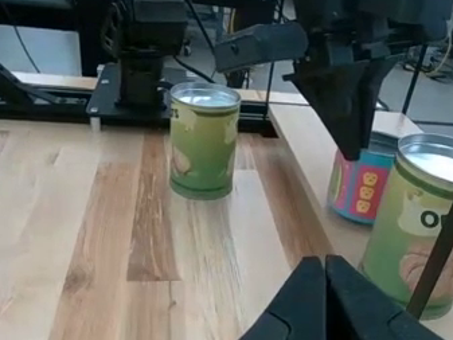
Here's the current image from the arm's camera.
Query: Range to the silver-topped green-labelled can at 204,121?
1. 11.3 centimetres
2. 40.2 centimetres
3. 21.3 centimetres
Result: 2
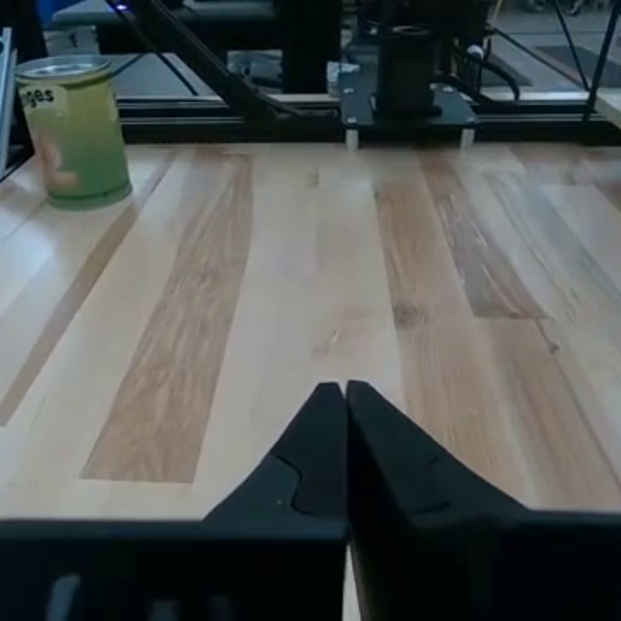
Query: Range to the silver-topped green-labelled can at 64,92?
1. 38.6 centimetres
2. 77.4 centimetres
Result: 1
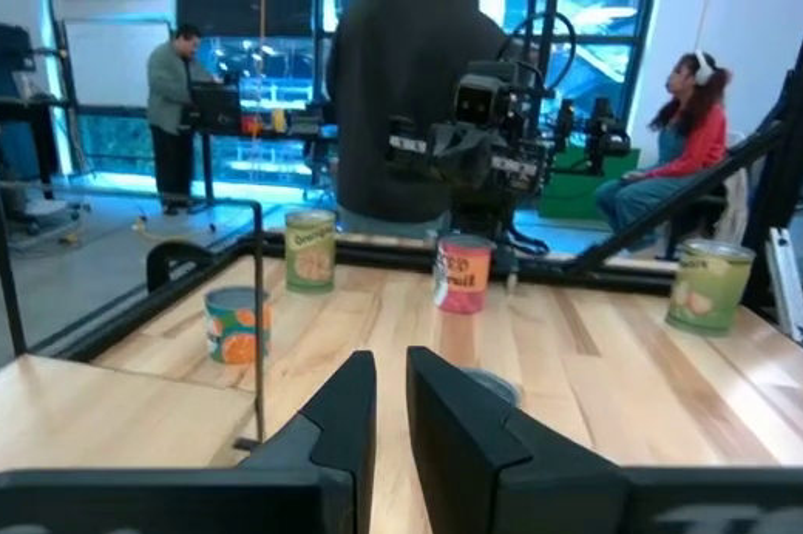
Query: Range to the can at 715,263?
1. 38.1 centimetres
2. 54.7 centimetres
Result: 2
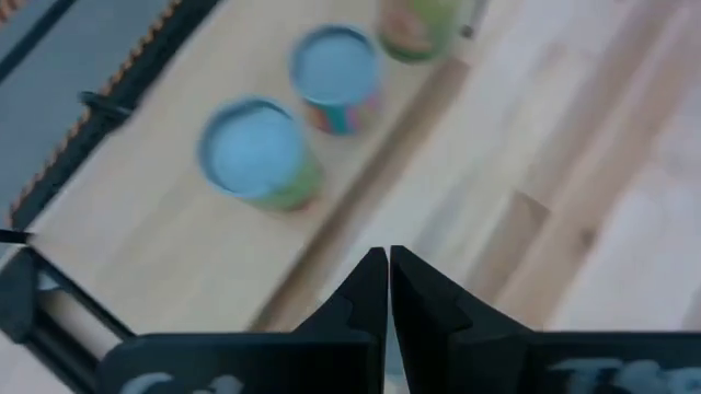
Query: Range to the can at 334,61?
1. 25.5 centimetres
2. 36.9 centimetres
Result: 1
